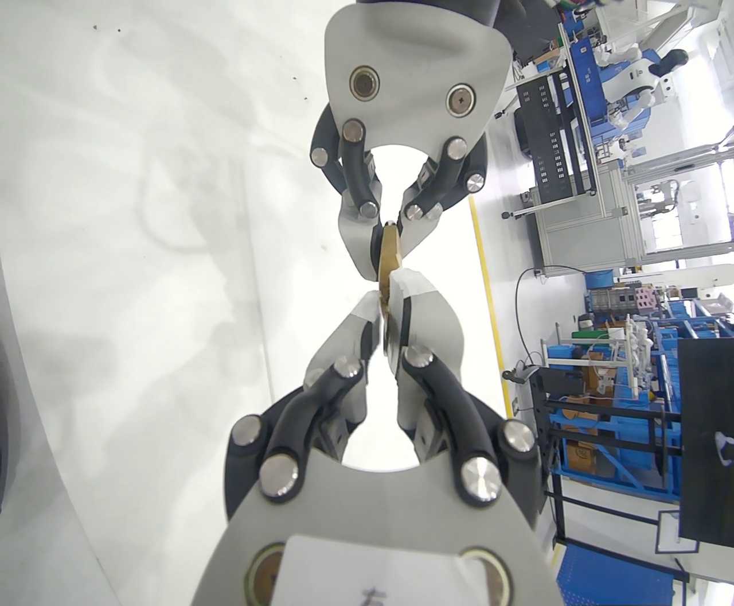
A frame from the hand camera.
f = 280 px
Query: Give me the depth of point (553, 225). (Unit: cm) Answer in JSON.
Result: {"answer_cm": 287.5}
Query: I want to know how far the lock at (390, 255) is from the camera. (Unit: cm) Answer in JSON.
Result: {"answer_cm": 13.2}
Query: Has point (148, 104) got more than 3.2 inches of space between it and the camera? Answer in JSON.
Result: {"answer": true}
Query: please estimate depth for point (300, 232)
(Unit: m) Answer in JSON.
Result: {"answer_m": 0.280}
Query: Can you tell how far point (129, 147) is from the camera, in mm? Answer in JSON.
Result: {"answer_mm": 190}
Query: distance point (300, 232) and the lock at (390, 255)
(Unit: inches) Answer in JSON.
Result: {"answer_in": 6.9}
